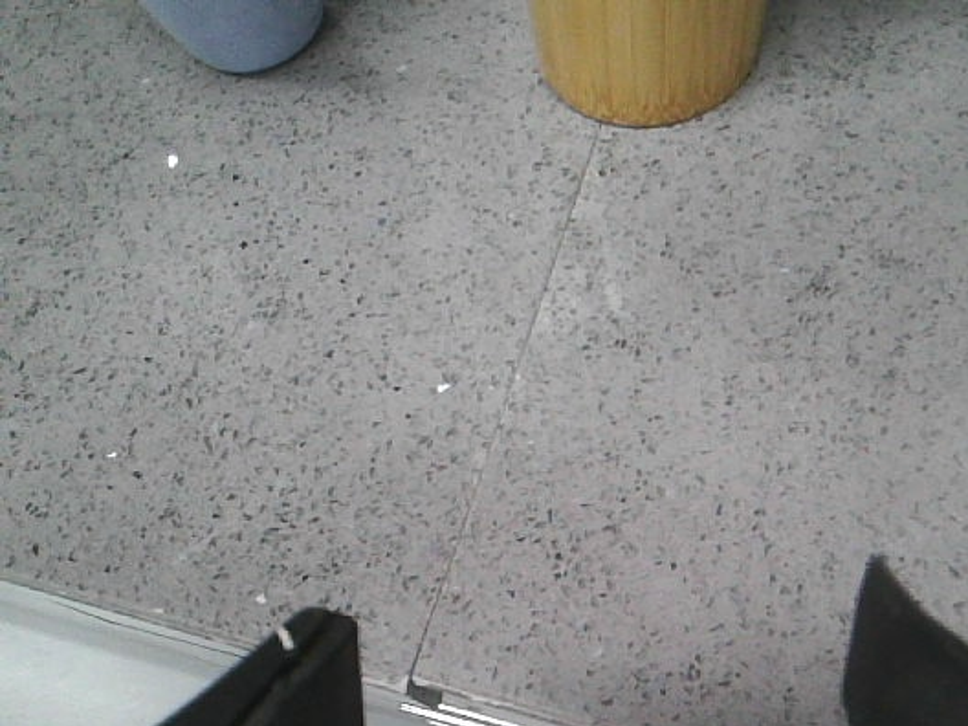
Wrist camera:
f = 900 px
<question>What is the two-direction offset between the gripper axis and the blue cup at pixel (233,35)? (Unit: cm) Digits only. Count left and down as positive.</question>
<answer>12.5, -8.4</answer>
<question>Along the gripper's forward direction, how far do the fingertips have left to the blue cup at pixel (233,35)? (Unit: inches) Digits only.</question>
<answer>9.6</answer>
